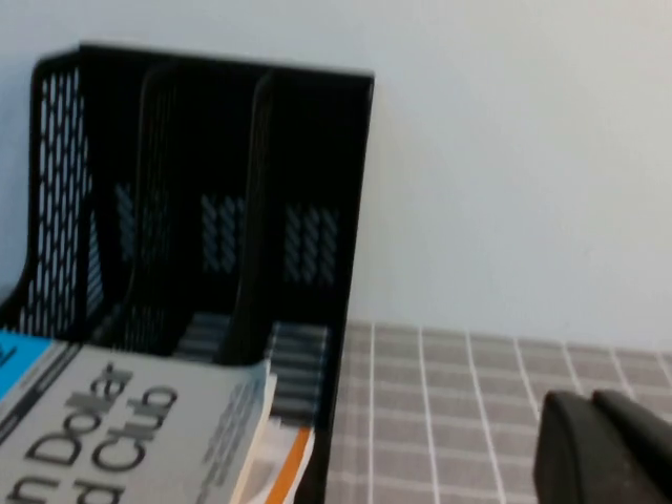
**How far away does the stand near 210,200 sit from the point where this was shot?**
The depth is 56.9 centimeters.

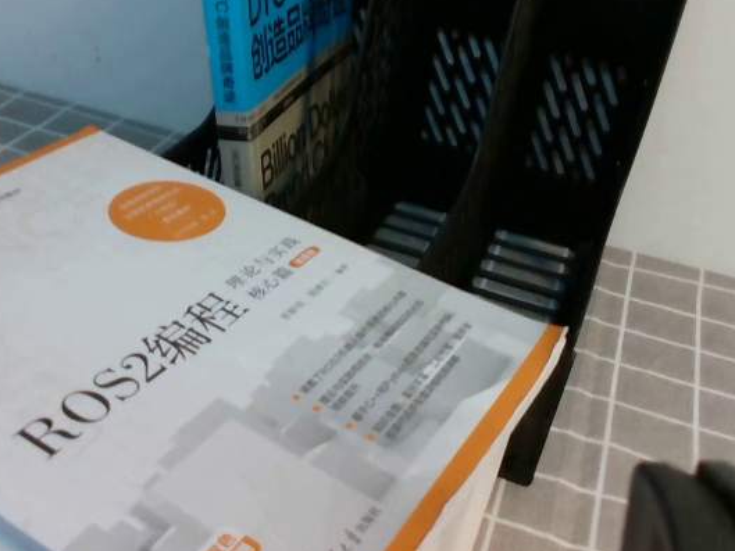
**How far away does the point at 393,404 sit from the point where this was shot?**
The depth is 29.3 centimeters.

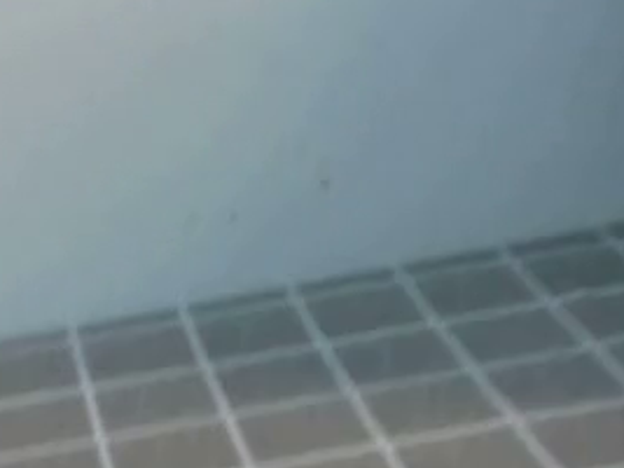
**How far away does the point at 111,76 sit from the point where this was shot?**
The depth is 55.1 centimeters.

